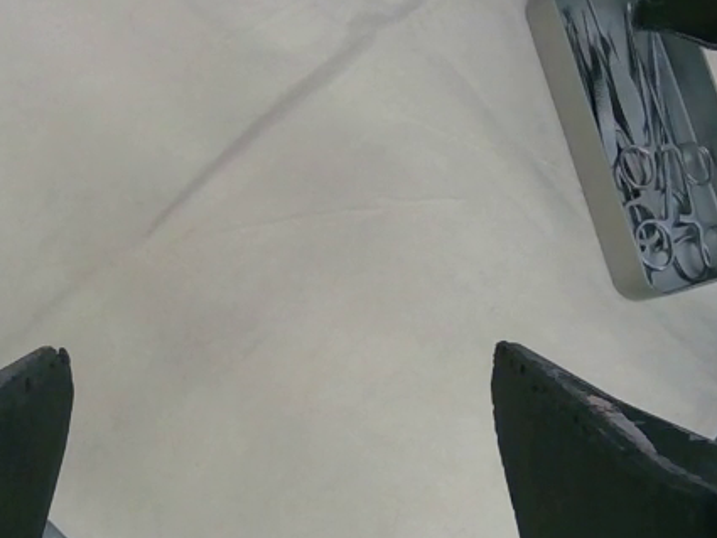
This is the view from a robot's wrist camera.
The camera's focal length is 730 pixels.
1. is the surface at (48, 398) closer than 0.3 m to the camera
Yes.
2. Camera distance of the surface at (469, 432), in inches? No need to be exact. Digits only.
16
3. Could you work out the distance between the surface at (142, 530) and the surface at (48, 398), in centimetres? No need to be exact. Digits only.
25
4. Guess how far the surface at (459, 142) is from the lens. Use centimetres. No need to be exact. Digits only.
44
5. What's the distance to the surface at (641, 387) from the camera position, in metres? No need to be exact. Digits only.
0.44
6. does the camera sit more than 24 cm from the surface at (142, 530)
Yes.
